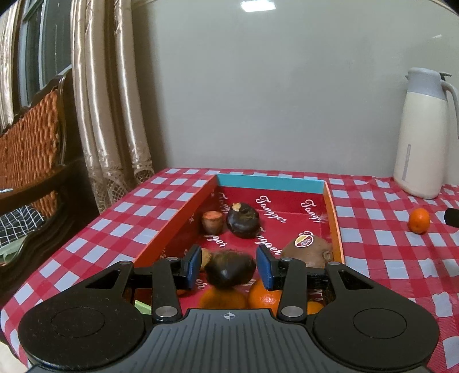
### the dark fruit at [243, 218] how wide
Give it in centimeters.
4.7

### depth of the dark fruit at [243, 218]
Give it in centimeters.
27.5

